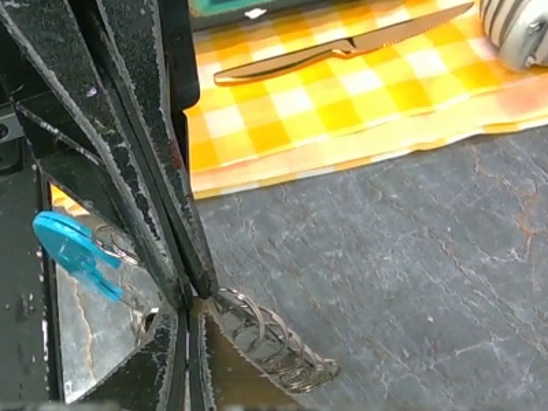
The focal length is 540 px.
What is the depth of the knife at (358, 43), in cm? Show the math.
Real span ≈ 19.5 cm
Opposite edges: (216, 83), (455, 17)
Apparent span = √((455 − 216)² + (83 − 17)²) = 248 px
Depth = focal length × real span / apparent span = 540 × 19.5 / 248 = 42.5 cm
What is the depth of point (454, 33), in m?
0.408
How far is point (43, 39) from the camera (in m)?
0.119
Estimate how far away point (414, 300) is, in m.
0.315
